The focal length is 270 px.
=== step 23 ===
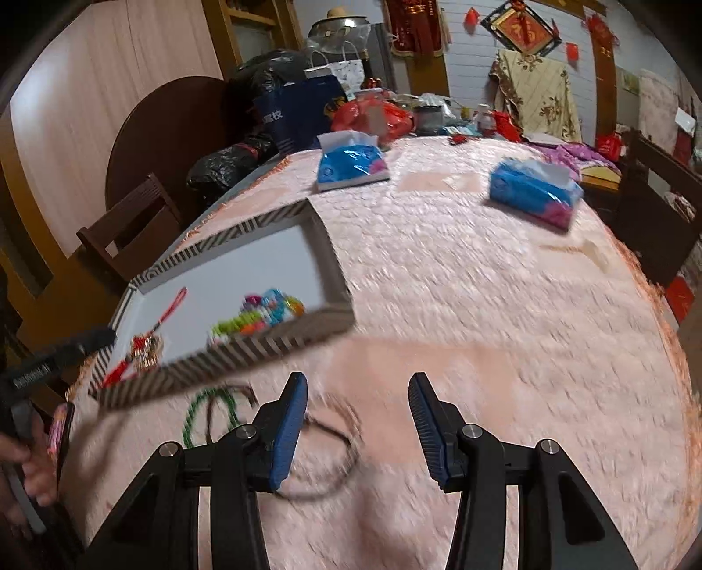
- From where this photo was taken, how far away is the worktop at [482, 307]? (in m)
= 0.218
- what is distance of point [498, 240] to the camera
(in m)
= 0.278
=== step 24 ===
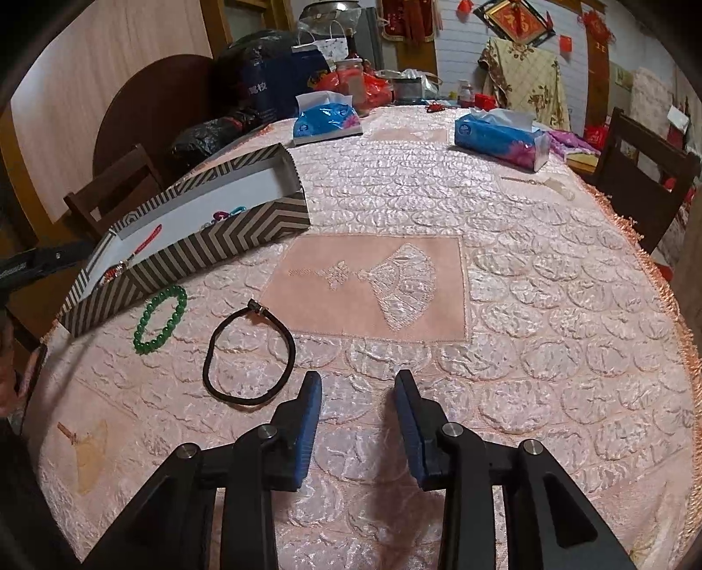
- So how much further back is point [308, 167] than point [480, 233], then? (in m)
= 0.152
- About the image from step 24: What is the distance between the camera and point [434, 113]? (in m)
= 0.546
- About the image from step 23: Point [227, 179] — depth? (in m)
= 0.780
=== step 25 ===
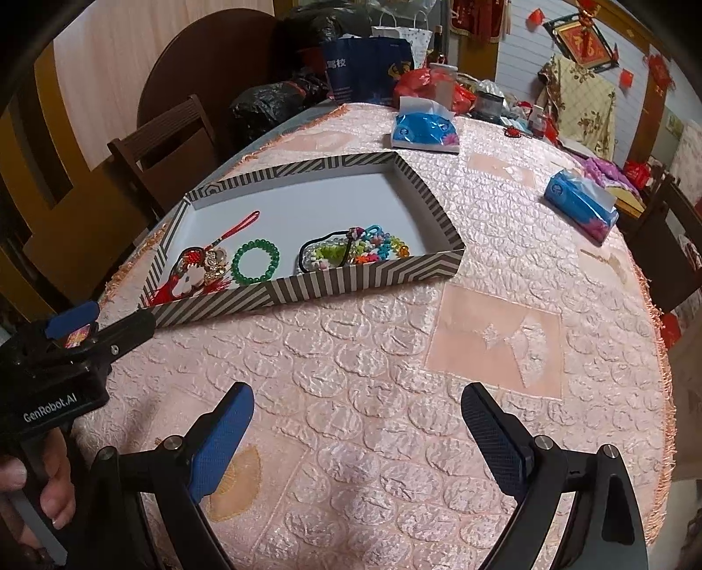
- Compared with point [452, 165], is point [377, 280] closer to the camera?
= Yes
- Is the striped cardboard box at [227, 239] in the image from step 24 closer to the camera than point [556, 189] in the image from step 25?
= Yes
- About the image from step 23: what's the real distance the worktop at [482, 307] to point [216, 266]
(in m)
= 0.347
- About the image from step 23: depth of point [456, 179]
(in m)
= 0.413
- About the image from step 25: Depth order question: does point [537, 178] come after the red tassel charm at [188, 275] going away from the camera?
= Yes
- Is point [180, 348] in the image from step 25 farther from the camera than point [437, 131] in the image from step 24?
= No
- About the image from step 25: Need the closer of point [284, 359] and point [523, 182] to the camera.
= point [284, 359]
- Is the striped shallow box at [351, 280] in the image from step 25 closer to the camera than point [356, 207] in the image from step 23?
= Yes
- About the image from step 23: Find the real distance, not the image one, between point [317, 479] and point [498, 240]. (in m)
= 0.302
